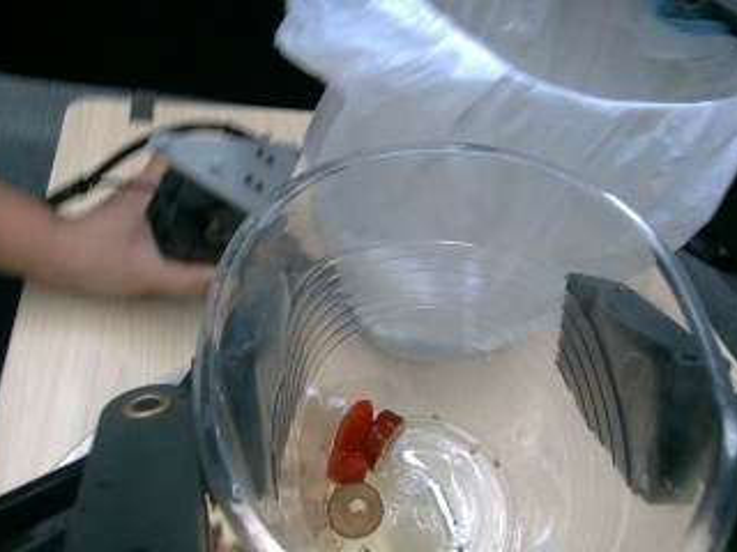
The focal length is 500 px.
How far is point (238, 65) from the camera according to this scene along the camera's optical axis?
1228 mm

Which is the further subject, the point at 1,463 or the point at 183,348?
the point at 183,348

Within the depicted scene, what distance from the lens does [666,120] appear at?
218mm

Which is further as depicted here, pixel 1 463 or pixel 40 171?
pixel 40 171

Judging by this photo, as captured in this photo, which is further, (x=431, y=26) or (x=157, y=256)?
(x=157, y=256)

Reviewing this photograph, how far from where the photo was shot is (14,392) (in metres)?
0.315

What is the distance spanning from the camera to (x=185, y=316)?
372 millimetres

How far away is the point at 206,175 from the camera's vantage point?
0.865 ft

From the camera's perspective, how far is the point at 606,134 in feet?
0.716

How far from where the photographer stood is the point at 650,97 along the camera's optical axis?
0.314 meters

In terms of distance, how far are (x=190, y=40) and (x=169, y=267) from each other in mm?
1041

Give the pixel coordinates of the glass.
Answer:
(454, 286)

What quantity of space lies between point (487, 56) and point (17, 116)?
4.916 feet

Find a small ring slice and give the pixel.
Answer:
[355, 511]

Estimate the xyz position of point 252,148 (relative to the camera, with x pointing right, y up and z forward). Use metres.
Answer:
(-0.065, 0.071, 0.283)

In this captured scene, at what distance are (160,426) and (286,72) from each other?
130.4 centimetres

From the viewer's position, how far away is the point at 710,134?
233 mm

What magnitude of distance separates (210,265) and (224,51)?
41.11 inches

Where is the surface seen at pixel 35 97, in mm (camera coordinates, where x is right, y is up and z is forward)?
(-896, 481, 1375)
